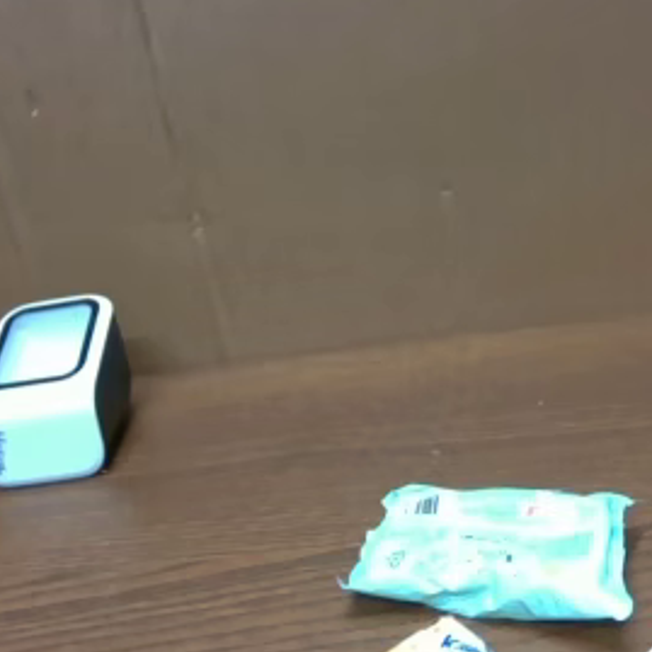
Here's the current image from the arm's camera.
Who is nearer to the camera, the teal packet at pixel [490, 553] or the white barcode scanner at pixel [47, 403]? -> teal packet
Work out how long the teal packet at pixel [490, 553] is. Report lengths in meters. No need to be exact. Digits only. -> 0.12
